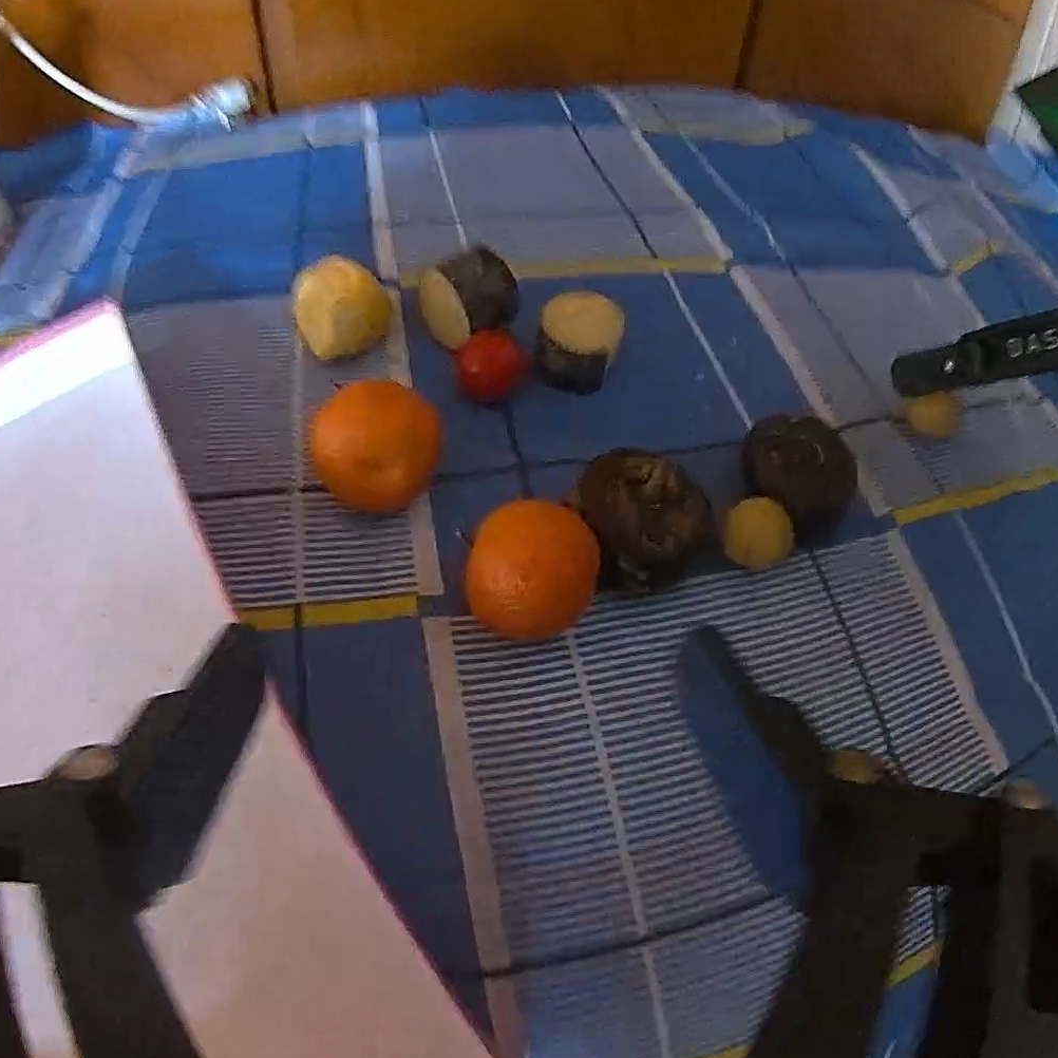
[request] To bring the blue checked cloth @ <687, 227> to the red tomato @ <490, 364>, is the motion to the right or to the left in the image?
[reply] left
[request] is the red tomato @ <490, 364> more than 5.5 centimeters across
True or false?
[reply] false
